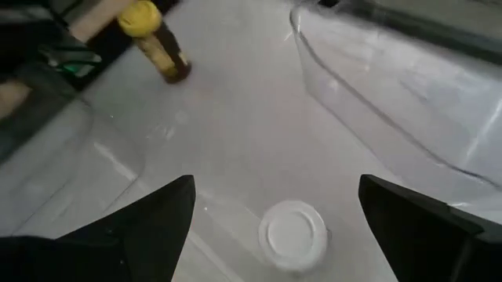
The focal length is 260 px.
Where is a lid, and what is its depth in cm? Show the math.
Location: (292, 232)
Edge pixels: (259, 236), (326, 236)
Span in the image = 326 - 259 = 67 px
True span ≈ 4.2 cm
Distance = focal length * true span / span in the image = 260 * 4.2 / 67 = 16.3 cm
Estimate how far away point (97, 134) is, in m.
0.372
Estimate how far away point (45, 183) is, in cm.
35.4
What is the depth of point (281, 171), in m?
0.290
